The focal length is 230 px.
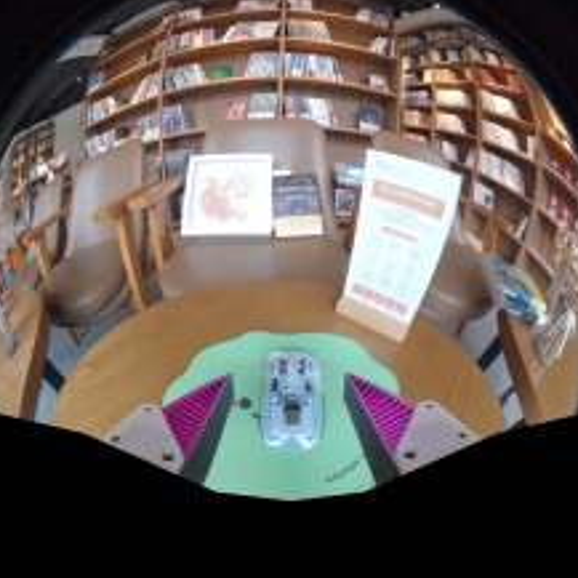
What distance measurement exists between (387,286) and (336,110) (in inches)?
73.92

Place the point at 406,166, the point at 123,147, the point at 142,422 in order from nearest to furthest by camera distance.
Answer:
the point at 142,422 → the point at 406,166 → the point at 123,147

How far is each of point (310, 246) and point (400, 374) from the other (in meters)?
0.497

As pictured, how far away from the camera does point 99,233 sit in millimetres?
717

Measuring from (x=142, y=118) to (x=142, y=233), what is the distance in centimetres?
134.5

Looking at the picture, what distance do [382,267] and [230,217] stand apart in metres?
0.576

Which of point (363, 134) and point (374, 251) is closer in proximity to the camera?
point (374, 251)

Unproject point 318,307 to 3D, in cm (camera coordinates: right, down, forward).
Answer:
(4.2, 2.6, 33.0)

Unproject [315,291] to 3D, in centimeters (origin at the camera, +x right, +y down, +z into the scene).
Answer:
(4.1, 0.4, 35.8)

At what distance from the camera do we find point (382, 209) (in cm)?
22.7

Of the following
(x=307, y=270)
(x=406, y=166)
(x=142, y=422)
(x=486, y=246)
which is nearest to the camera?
(x=142, y=422)

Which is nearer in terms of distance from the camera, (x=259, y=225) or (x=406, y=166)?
(x=406, y=166)

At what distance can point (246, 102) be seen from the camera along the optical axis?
4.473 ft

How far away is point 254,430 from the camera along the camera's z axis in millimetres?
190

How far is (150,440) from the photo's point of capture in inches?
2.63

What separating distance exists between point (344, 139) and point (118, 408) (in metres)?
2.120

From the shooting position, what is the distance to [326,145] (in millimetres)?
1663

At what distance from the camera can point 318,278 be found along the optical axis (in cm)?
55.4

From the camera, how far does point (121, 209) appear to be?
18.23 inches

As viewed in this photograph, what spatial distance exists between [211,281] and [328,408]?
414 mm

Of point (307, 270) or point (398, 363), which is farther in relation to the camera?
point (307, 270)

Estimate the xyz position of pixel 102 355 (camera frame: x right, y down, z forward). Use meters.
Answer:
(-0.258, 0.092, 0.232)

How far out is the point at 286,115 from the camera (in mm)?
1272
